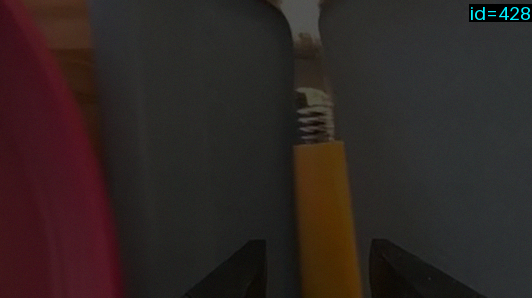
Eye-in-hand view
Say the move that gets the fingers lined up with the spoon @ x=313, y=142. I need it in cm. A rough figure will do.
left by 0 cm, then up by 3 cm

